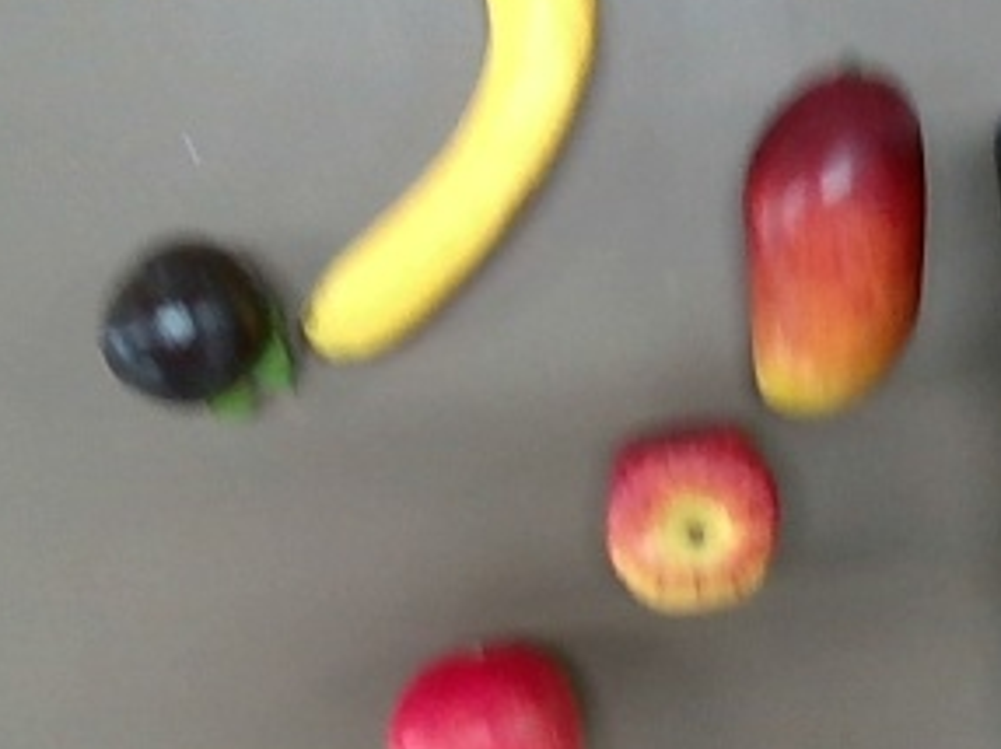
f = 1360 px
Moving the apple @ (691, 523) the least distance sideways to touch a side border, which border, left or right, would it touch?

right

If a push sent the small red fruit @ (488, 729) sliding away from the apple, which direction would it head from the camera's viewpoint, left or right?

left

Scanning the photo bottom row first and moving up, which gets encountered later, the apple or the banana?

the banana

